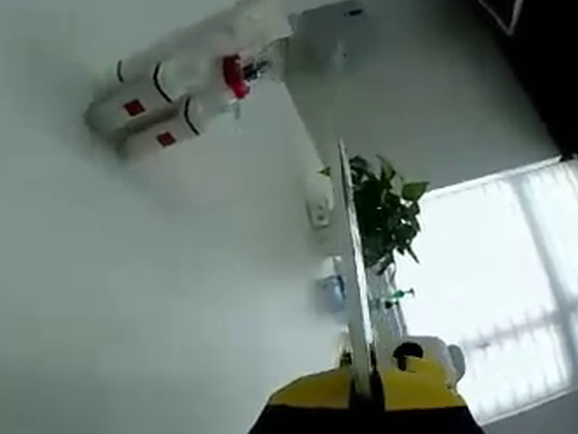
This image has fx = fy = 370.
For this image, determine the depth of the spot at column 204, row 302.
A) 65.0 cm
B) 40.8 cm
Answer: B) 40.8 cm
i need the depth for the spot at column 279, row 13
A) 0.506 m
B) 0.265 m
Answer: B) 0.265 m
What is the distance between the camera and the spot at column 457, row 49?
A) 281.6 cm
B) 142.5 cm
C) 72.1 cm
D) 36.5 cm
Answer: A) 281.6 cm
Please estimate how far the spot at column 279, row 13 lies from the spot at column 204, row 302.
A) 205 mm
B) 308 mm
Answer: B) 308 mm
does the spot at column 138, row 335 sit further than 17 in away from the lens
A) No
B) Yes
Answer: A) No
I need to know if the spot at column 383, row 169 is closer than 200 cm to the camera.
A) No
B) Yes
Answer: B) Yes
